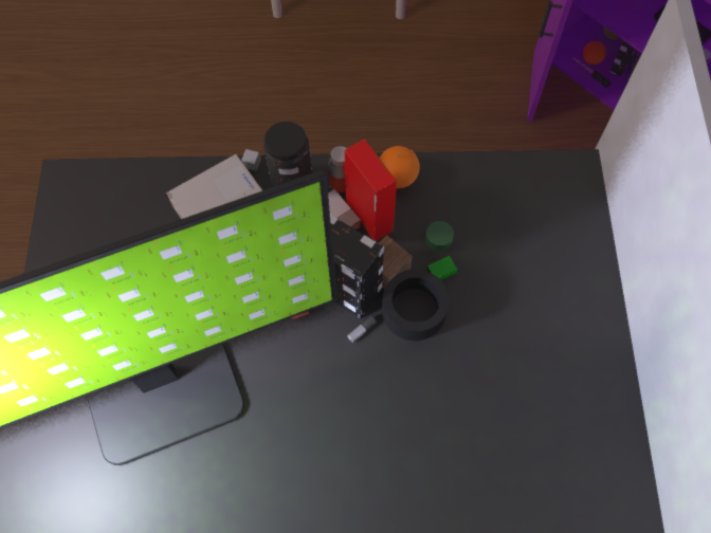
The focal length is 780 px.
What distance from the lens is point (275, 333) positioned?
4.132 feet

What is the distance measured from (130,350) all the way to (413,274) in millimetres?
452

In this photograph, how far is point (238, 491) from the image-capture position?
1.160 meters

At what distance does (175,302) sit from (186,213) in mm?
365

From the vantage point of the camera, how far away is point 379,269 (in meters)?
1.188

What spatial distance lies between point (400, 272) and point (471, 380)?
0.205m

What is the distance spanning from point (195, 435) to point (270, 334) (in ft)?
0.631

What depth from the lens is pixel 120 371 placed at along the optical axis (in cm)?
107.6

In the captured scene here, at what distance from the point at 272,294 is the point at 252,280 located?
0.220 feet

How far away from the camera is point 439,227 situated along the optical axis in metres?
1.309

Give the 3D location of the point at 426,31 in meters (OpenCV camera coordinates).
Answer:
(0.220, -0.725, 2.408)

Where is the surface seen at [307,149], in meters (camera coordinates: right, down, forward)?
(-0.076, -0.186, 1.247)

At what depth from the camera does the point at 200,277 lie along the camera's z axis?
924 millimetres

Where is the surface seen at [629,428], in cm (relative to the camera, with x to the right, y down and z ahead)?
(42.0, 24.9, 119.0)

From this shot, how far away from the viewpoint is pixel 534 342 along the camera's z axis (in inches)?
49.15

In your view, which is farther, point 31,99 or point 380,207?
point 31,99

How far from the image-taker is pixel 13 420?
1080 mm

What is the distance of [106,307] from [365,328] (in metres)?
0.462

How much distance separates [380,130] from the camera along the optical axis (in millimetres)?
2261
